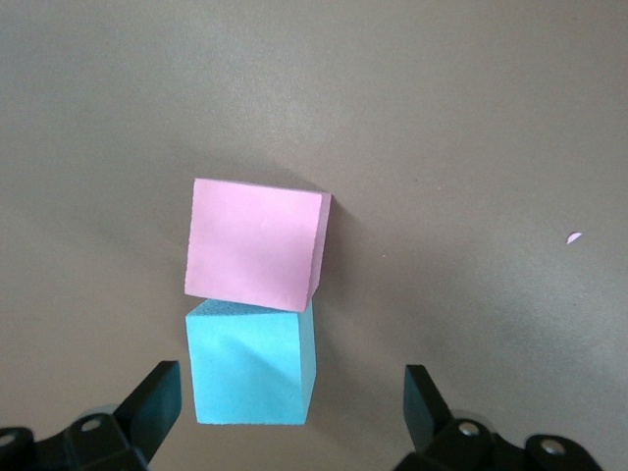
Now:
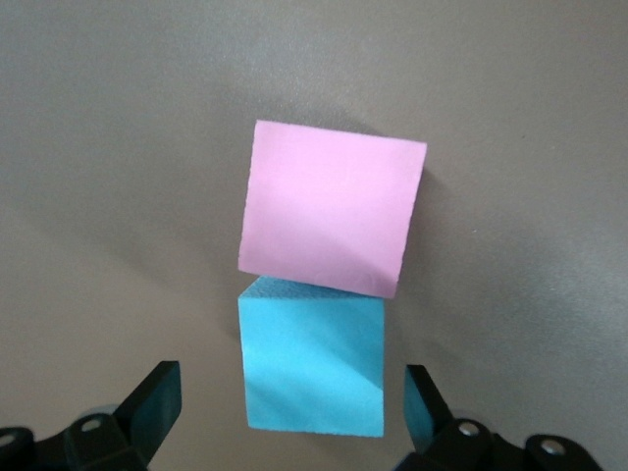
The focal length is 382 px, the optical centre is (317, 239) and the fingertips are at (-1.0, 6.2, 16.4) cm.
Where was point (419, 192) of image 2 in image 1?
[333, 227]
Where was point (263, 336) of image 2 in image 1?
[206, 345]
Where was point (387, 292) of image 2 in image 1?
[299, 307]
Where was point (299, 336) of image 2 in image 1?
[234, 345]
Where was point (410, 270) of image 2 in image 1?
[335, 288]
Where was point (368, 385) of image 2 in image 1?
[290, 382]
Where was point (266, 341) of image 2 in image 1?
[209, 350]
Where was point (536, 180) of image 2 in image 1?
[429, 213]
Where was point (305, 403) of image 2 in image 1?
[242, 399]
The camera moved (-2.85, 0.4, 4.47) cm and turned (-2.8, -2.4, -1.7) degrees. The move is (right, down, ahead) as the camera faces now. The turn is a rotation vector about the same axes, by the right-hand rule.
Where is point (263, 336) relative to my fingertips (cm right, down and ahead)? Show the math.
Match in image 1: (206, 345)
Lens distortion: small
With the camera's turn undone = (206, 345) rotated by (2.8, 2.4, 1.7) degrees = (222, 321)
Parallax in x = 222 − 263 = -41 px
Pixels from centre = 222 − 317 = -95 px
Depth = (focal length × move right − pixels from centre × move ahead) / parallax = (382 × (-2.85) − (-95) × 4.47) / (-41) = (-1088.7 − (-424.65)) / (-41) = -664.05 / (-41) = 16.2 cm
Right of the camera = (x − centre x) × depth / focal length = (263 − 317) × 16.2 / 382 = -2.3 cm
Down from the camera = (y − centre y) × depth / focal length = (336 − 239) × 16.2 / 382 = 4.1 cm
Offset = (right, down, depth) − fingertips = (-2.3, 4.1, 16.2) − (-1.0, 6.2, 16.4) = (-1.3, -2.1, -0.2) cm
Between the fingers? no
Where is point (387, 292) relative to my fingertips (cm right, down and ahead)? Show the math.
Match in image 1: (299, 307)
Lens distortion: small
With the camera's turn undone = (299, 307) rotated by (2.8, 2.4, 1.7) degrees = (313, 288)
Parallax in x = 313 − 387 = -74 px
Pixels from centre = 313 − 317 = -4 px
Depth = (focal length × move right − pixels from centre × move ahead) / parallax = (382 × (-2.85) − (-4) × 4.47) / (-74) = (-1088.7 − (-17.88)) / (-74) = -1070.82 / (-74) = 14.5 cm
Right of the camera = (x − centre x) × depth / focal length = (387 − 317) × 14.5 / 382 = 2.7 cm
Down from the camera = (y − centre y) × depth / focal length = (292 − 239) × 14.5 / 382 = 2.0 cm
Offset = (right, down, depth) − fingertips = (2.7, 2.0, 14.5) − (-1.0, 6.2, 16.4) = (3.7, -4.2, -1.9) cm
Between the fingers? no
